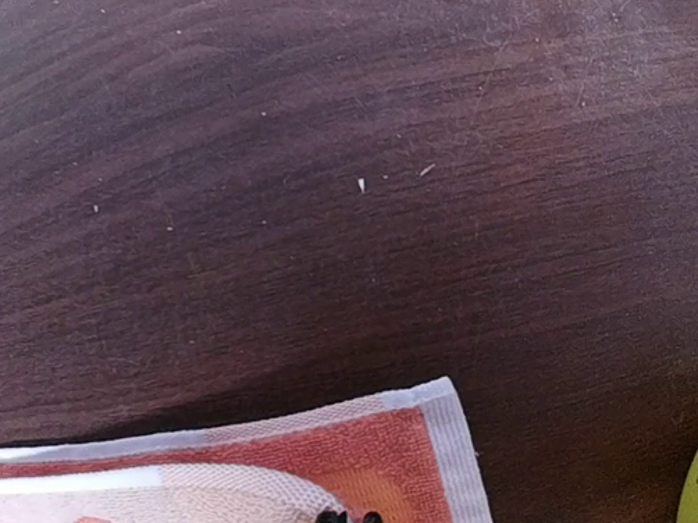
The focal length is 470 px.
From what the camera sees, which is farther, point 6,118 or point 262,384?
point 6,118

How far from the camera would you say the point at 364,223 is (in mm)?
158

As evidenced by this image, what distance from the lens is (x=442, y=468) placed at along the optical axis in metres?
0.132

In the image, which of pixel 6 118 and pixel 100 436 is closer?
pixel 100 436

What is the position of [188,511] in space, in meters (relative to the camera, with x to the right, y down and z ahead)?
(-0.050, 0.077, 0.125)

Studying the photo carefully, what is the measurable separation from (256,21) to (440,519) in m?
0.207

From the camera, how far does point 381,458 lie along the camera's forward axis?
0.440 feet

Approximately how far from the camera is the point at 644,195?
15.3 centimetres

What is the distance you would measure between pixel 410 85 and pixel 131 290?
5.11 inches

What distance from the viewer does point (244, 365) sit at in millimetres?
149

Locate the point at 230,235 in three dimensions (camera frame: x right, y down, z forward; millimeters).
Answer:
(-42, -9, 162)

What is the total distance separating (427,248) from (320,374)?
0.054 metres

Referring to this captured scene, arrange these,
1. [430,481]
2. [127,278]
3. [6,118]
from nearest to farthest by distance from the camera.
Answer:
[430,481] < [127,278] < [6,118]

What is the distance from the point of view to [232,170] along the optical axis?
169 millimetres

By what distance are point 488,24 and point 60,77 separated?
0.673 ft

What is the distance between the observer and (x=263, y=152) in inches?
6.68

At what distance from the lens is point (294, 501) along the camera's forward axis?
12.3 centimetres

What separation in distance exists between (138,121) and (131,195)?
0.035m

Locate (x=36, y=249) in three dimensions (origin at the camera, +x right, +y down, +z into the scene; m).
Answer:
(-0.131, -0.006, 0.169)

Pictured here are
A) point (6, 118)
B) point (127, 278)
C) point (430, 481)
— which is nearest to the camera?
point (430, 481)

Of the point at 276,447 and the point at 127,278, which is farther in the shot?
the point at 127,278

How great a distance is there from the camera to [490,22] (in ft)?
0.587

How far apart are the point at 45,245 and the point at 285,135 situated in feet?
0.362
